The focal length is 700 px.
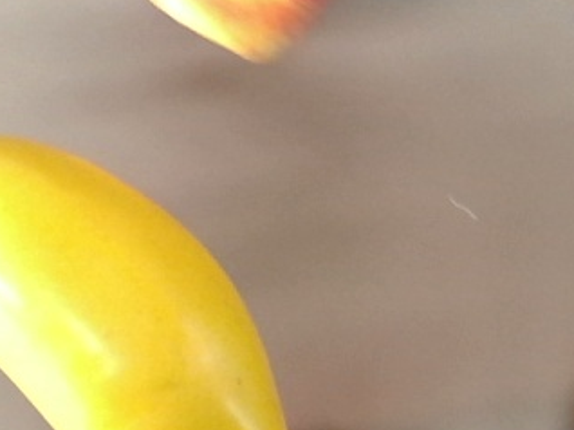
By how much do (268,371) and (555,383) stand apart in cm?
32.2

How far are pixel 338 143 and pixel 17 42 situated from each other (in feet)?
0.499

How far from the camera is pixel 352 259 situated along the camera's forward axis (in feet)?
1.180

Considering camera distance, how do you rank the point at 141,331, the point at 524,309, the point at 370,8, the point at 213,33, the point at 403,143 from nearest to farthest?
the point at 141,331, the point at 213,33, the point at 370,8, the point at 403,143, the point at 524,309

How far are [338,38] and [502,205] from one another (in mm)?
115

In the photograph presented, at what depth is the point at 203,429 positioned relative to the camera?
10.5cm

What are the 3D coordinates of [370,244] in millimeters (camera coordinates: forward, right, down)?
(356, 42, 16)

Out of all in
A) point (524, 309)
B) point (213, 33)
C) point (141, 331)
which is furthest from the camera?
point (524, 309)

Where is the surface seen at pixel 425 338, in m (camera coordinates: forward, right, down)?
(0.380, 0.075, 0.068)

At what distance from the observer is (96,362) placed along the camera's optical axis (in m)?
0.102

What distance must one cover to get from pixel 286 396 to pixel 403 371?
0.224 ft

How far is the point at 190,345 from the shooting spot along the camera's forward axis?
4.16 inches

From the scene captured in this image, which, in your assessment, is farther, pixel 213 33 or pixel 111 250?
pixel 213 33

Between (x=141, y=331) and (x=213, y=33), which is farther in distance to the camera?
(x=213, y=33)

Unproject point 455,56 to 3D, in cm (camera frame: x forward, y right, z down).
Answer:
(31.7, 7.5, -7.0)

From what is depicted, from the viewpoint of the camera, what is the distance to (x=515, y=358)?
38.4 centimetres

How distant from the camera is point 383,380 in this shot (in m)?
0.392

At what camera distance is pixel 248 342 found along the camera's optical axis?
0.114 meters

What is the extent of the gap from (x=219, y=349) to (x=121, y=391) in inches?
0.63

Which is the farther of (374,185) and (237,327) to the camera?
(374,185)

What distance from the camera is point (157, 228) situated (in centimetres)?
11.5

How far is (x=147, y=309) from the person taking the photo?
0.345 feet
